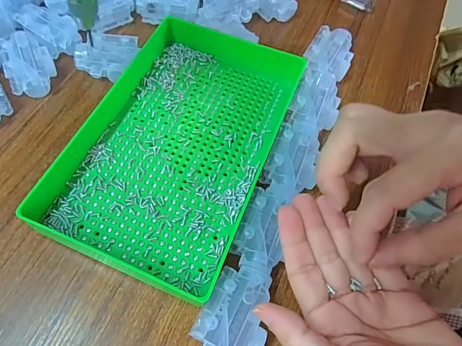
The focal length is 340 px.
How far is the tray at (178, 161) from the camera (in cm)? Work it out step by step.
Edge pixels: (213, 29), (107, 266)
Actual size: about 22.7 cm
Size in the image = sqrt((213 - 107)^2 + (266 - 29)^2) = 260 px
Distance = focal length * actual size / size in the image = 340 * 22.7 / 260 = 29.7 cm
